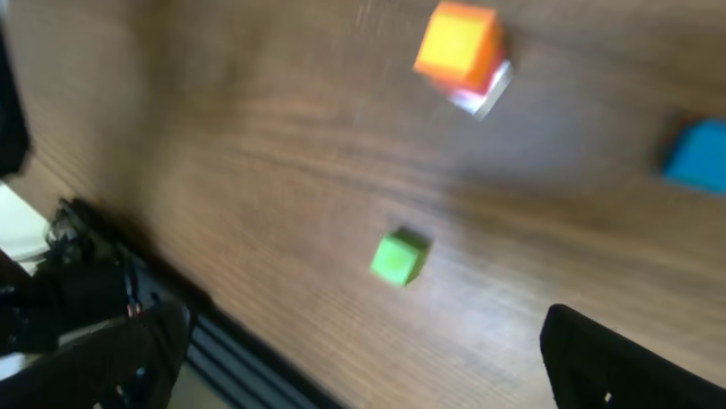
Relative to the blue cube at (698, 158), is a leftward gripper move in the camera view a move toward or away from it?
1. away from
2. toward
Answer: 1.
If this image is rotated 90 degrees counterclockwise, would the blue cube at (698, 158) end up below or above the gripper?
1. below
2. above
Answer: 2.
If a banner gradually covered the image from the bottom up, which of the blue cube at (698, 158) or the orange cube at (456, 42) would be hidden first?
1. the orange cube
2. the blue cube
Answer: 2.
